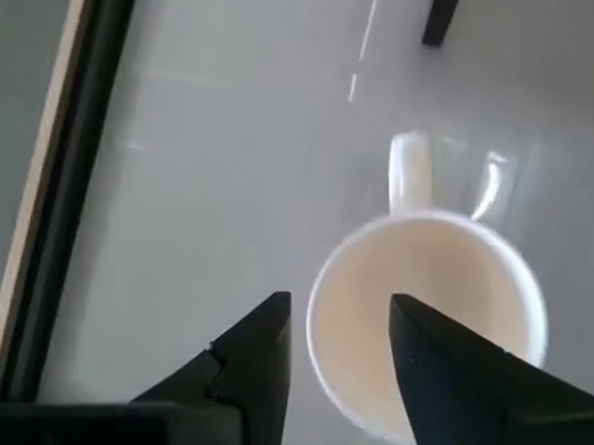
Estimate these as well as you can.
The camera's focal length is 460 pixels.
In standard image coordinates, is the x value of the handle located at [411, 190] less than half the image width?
No
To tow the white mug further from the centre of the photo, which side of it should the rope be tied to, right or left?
Right
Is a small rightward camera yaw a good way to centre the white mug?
Yes
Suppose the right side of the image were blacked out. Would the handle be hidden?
Yes
